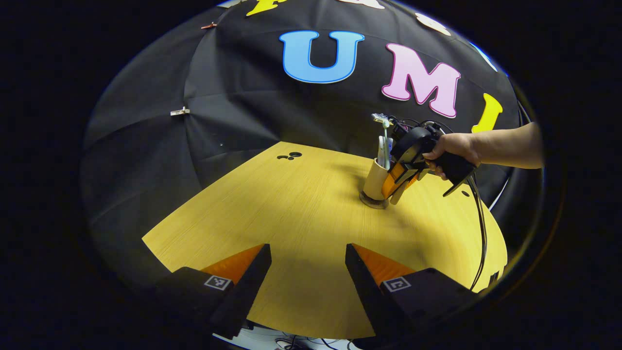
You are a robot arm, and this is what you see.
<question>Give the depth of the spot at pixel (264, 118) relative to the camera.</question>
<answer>664 mm</answer>
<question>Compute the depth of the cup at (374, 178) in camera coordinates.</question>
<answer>360 mm</answer>
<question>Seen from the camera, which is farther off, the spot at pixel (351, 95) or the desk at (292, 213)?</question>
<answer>the spot at pixel (351, 95)</answer>
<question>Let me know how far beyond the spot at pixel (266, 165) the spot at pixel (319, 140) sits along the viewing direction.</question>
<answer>168 mm</answer>
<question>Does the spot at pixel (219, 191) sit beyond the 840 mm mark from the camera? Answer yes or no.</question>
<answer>no</answer>
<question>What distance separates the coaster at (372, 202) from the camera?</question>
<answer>375 mm</answer>
